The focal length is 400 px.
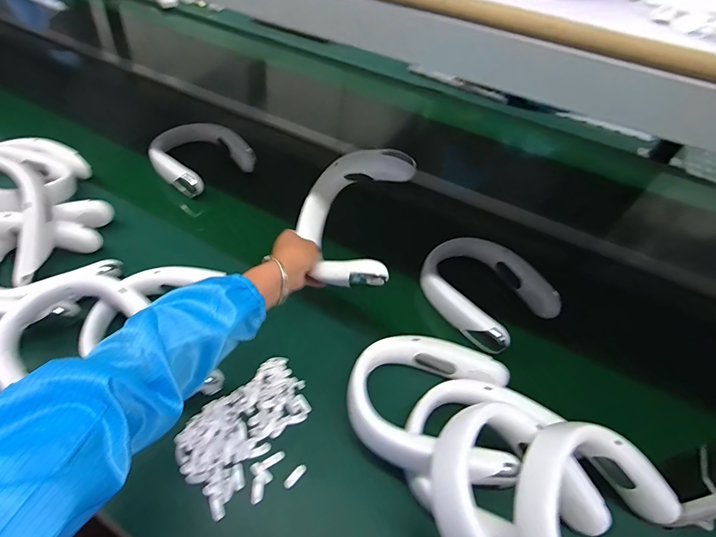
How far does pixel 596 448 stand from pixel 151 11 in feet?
6.599

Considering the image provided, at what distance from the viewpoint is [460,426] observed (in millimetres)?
461

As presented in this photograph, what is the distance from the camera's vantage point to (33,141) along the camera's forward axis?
748 mm

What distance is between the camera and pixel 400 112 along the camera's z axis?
6.757 feet

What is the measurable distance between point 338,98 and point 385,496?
1945 mm

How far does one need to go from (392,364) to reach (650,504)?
13.31 inches

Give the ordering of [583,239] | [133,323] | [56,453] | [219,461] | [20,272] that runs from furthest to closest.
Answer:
[583,239] > [20,272] > [219,461] > [133,323] > [56,453]

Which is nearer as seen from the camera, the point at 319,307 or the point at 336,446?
the point at 336,446

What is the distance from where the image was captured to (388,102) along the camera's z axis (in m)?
2.034

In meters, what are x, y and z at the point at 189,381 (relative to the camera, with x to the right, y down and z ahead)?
(-0.185, 0.123, 0.425)

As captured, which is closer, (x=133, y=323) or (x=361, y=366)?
(x=133, y=323)

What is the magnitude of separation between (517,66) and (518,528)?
1.298m

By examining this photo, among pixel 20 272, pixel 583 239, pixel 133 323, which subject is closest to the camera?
pixel 133 323

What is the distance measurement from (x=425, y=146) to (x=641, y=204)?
113.8cm

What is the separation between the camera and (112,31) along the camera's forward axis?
5.427 feet

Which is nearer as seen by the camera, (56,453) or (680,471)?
(56,453)

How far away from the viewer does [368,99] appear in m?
2.039

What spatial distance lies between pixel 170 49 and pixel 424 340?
1.807m

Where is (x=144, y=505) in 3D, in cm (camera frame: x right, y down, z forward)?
(-30.2, 33.4, 54.2)

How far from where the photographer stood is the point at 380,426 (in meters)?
0.483

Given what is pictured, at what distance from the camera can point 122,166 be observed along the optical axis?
0.887 m

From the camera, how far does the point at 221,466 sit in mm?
476

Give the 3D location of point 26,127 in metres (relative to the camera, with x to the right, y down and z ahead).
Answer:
(-0.743, -0.316, 0.837)
